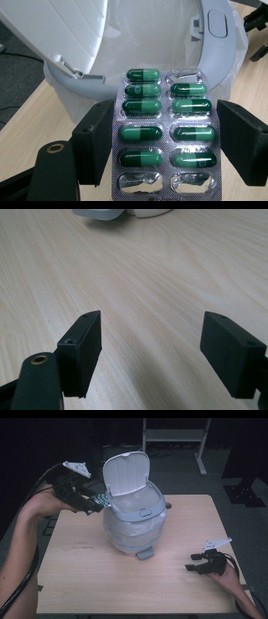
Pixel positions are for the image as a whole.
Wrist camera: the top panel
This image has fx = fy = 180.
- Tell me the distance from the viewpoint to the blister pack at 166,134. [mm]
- 85 mm
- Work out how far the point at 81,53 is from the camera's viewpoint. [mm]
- 203 mm
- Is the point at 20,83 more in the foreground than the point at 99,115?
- no
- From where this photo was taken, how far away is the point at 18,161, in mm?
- 424 mm
